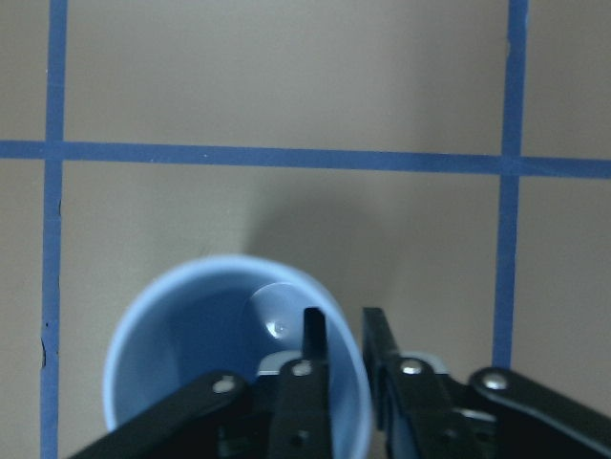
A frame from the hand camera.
Where's the cup @ (223, 311) relative to the claw, left or right? Return JSON.
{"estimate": "left"}
find the forward offset of the cup @ (223, 311) from the fingertips along the approach axis
In metres, please. Return JSON.
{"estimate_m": 0.047}
